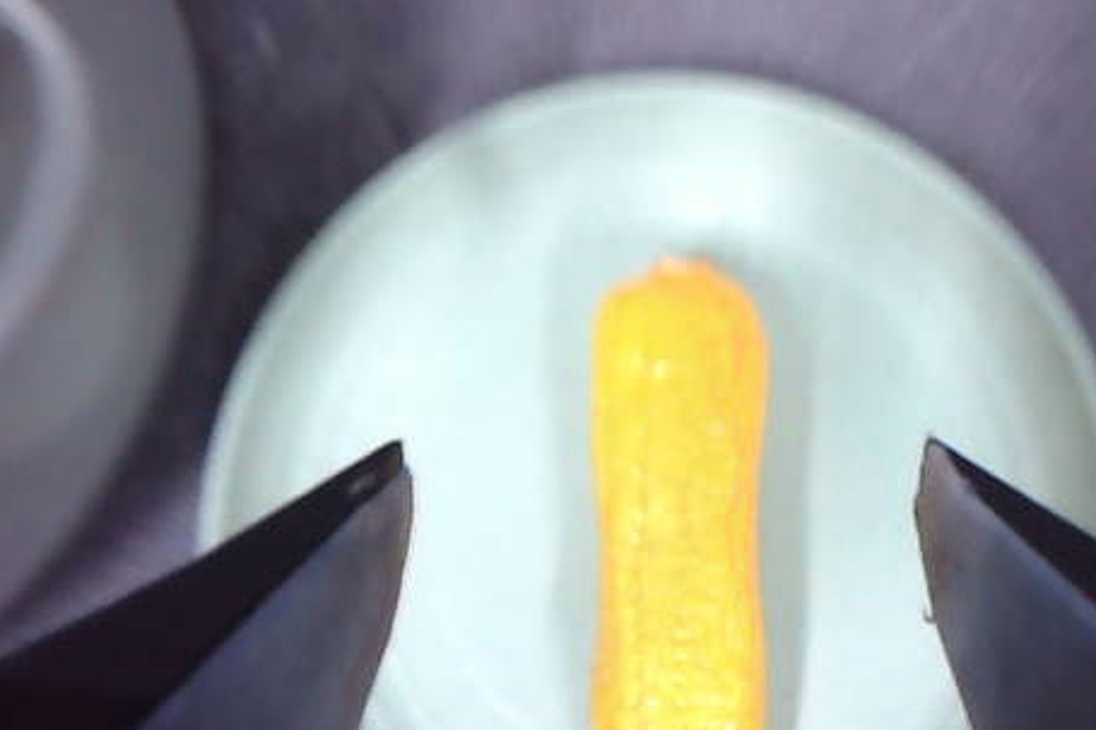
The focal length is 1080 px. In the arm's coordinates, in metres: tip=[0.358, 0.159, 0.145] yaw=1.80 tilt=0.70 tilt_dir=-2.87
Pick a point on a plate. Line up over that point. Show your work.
Plate: pixel (964, 287)
Where the gripper would land: (677, 531)
Gap right in the picture ≈ 0.067 m
Gap up in the picture ≈ 0.056 m
Picture right, in the arm's axes = (cos(yaw), sin(yaw)) = (cos(1.80), sin(1.80)) = (-0.227, 0.974)
Picture up, in the arm's axes = (-sin(yaw), cos(yaw)) = (-0.974, -0.227)
Move = gap right * picture right + gap up * picture up = 0.067 * (-0.227, 0.974) + 0.056 * (-0.974, -0.227) = (-0.070, 0.053) m
New position = tip + move = (0.358, 0.159) + (-0.070, 0.053) = (0.288, 0.212) m
Distance to move = sqrt((-0.070)^2 + 0.053^2) = 0.088 m
Already lined up (within 0.02 m)? 0.088 >= 0.02, so no
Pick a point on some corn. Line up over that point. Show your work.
Corn: pixel (680, 504)
Where the gripper would land: (677, 531)
Gap right in the picture ≈ 0.000 m
Gap up in the picture ≈ 0.005 m
Picture right, in the arm's axes = (cos(yaw), sin(yaw)) = (cos(1.80), sin(1.80)) = (-0.227, 0.974)
Picture up, in the arm's axes = (-sin(yaw), cos(yaw)) = (-0.974, -0.227)
Move = gap right * picture right + gap up * picture up = 0.000 * (-0.227, 0.974) + 0.005 * (-0.974, -0.227) = (-0.005, -0.001) m
New position = tip + move = (0.358, 0.159) + (-0.005, -0.001) = (0.353, 0.158) m
Distance to move = sqrt((-0.005)^2 + (-0.001)^2) = 0.005 m
Already lined up (within 0.02 m)? 0.005 < 0.02, so yes
